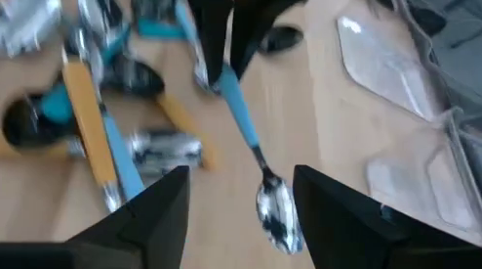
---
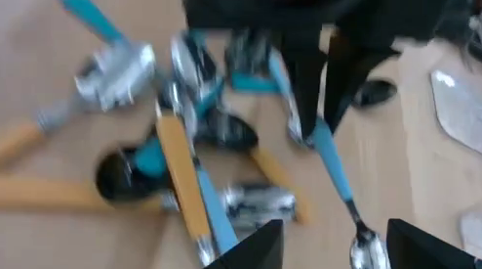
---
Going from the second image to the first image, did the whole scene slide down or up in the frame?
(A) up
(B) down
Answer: (A)
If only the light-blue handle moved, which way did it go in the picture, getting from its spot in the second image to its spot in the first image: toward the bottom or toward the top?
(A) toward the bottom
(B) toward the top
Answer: (B)
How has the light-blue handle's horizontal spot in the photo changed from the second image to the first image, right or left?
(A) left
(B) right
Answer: (A)
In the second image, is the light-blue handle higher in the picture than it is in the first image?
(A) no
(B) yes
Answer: (A)
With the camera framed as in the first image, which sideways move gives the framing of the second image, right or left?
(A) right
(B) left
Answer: (B)
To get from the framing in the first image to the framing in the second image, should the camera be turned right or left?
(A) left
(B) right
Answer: (A)
